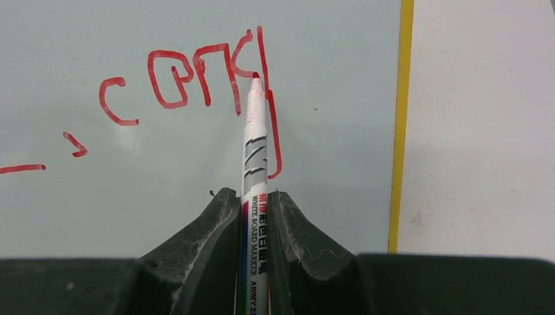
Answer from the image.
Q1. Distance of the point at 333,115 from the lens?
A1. 7.5 in

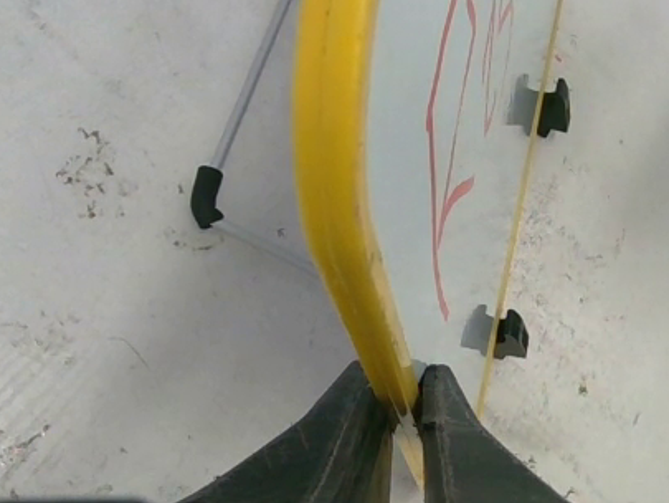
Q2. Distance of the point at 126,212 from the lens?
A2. 11.9 in

